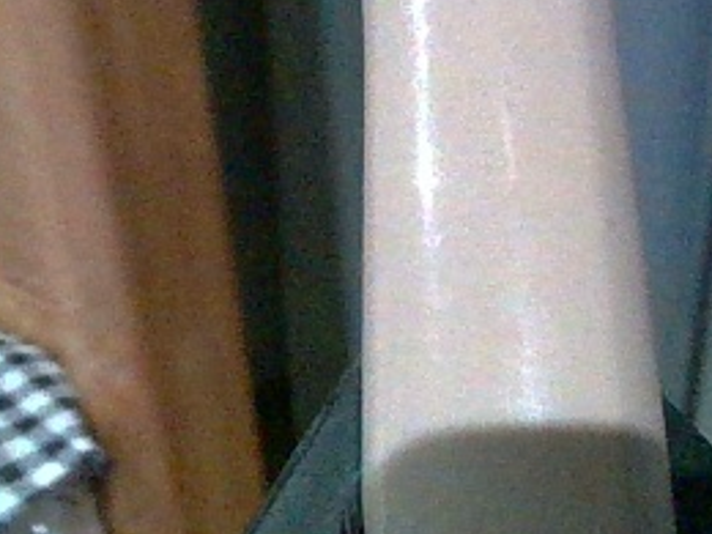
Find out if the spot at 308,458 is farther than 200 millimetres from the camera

Nope.

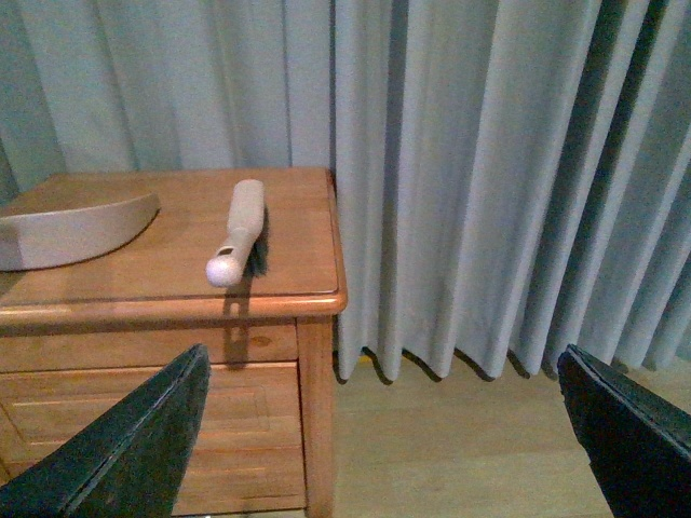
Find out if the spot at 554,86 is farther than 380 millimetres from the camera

Yep.

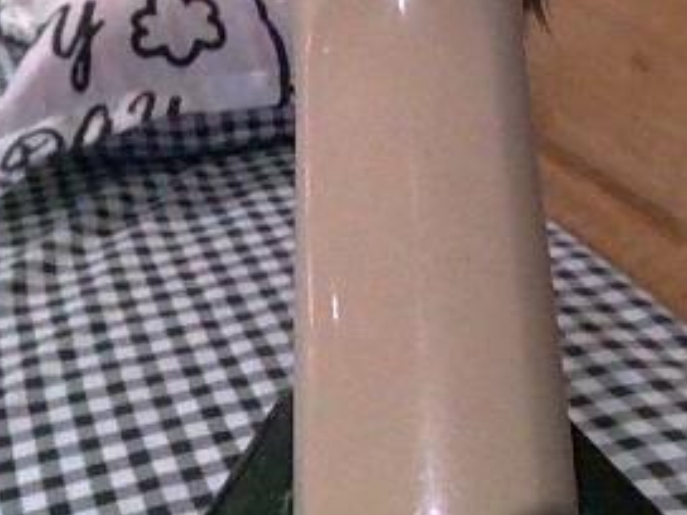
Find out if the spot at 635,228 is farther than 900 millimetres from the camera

Nope.

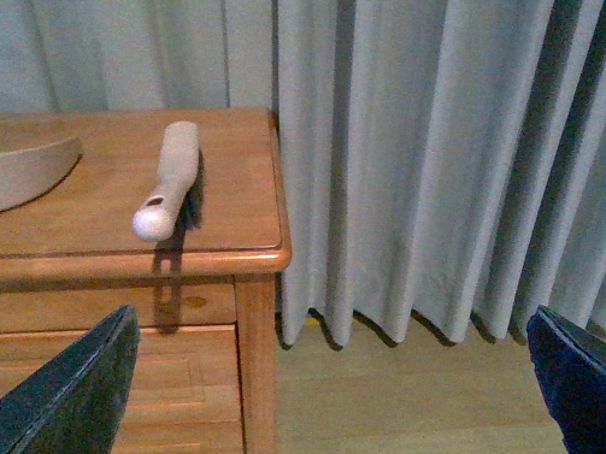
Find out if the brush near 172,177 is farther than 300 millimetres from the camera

Yep.

